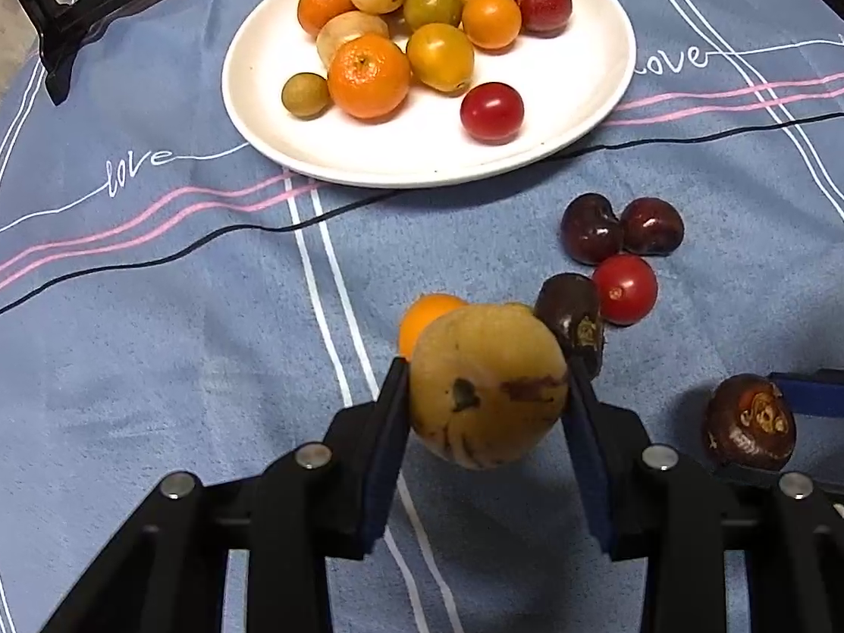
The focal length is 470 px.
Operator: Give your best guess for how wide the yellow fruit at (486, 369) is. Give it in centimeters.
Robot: 3.7 centimeters
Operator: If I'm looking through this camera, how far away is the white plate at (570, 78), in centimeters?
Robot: 26.7 centimeters
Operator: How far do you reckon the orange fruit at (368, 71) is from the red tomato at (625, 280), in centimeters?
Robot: 16.1 centimeters
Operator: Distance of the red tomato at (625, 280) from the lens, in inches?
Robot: 7.4 inches
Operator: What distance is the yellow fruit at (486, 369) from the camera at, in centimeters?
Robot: 10.0 centimeters
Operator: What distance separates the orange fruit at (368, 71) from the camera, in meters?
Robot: 0.222 meters
